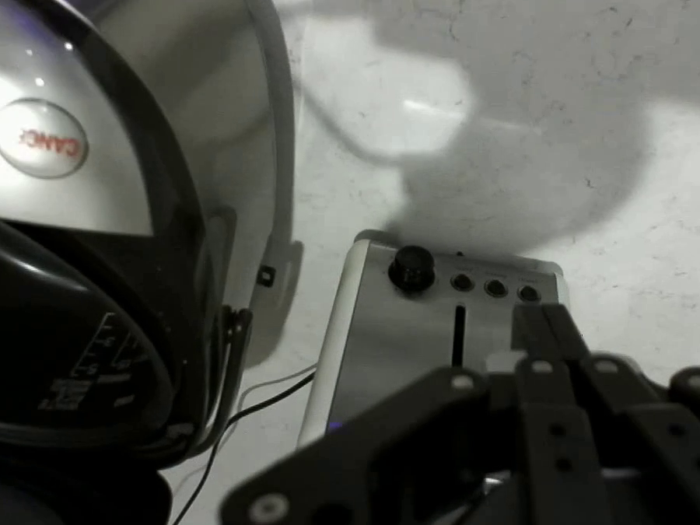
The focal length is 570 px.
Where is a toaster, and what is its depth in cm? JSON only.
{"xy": [398, 341], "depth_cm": 32.9}
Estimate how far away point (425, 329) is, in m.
0.338
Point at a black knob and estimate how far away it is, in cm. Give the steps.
Position in the image: (411, 269)
Edges: (411, 246), (411, 295)
Span in pixels = 295 - 246 = 49 px
True span: about 3.1 cm
Depth = focal length * true span / span in pixels = 570 * 3.1 / 49 = 36.1 cm
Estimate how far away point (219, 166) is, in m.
0.228
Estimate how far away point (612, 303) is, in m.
0.441
